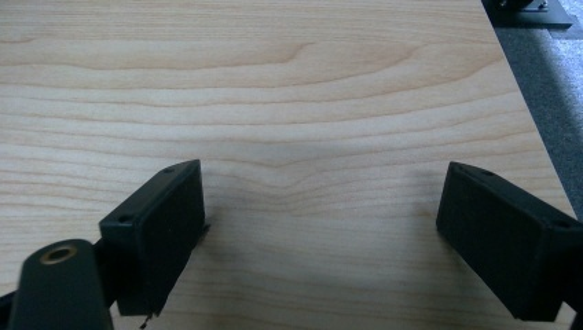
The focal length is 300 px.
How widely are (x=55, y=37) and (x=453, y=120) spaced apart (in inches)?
7.50

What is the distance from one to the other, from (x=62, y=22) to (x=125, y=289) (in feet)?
0.514

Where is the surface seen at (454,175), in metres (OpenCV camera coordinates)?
(0.047, 0.003, 0.085)

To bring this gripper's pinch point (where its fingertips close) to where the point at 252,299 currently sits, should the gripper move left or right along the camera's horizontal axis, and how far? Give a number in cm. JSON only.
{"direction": "left", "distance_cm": 2.1}

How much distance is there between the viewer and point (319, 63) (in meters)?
0.138

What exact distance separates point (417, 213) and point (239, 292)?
0.220 ft

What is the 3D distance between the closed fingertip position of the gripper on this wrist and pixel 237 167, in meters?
0.030

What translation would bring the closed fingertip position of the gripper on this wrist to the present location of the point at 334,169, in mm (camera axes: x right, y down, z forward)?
(8, -5, 1)

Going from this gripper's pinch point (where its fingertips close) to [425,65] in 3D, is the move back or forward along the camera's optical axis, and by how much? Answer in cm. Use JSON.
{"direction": "forward", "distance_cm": 2.5}

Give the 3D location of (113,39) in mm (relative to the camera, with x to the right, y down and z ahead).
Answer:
(-87, -62, 146)

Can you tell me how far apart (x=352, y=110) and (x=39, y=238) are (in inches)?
4.91

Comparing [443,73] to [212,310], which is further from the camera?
[443,73]

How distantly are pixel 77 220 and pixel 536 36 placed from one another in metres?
1.418

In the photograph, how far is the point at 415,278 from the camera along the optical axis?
9.8 cm

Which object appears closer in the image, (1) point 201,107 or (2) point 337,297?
(2) point 337,297

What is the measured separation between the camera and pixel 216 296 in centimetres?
9.5

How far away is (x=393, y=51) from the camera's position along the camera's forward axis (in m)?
0.141

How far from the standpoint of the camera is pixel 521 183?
0.114 metres

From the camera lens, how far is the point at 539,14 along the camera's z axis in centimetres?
110.0

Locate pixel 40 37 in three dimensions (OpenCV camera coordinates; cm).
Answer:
(-12.4, -6.3, 14.6)

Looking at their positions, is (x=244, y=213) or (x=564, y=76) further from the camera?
(x=564, y=76)

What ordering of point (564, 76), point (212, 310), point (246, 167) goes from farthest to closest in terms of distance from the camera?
point (564, 76) → point (246, 167) → point (212, 310)

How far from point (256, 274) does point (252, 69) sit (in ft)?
0.290

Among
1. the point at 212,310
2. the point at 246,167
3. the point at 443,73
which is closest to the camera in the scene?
the point at 212,310

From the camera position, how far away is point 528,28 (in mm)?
1070

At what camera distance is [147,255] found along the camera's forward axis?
0.061 meters

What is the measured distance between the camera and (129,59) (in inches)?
5.47
